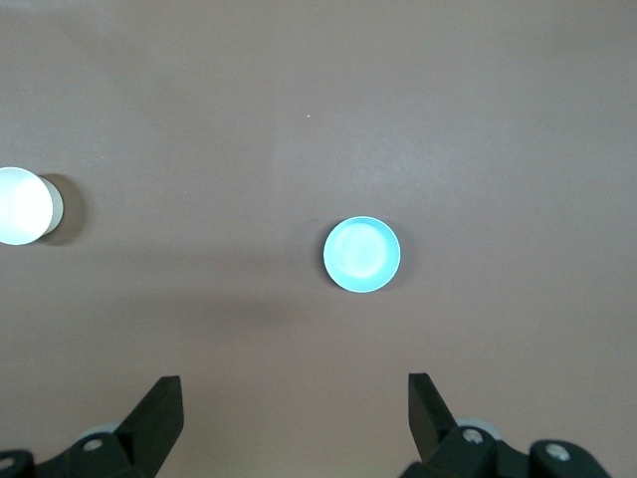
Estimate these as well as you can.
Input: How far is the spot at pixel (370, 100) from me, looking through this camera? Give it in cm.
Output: 62.6 centimetres
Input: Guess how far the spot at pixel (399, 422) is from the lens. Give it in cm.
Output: 67.5 centimetres
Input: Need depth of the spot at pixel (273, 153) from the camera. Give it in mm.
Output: 635 millimetres
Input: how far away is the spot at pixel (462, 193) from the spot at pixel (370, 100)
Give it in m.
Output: 0.216 metres
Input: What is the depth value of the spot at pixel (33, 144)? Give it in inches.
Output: 24.9 inches
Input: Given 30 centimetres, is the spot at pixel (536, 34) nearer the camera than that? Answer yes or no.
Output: No
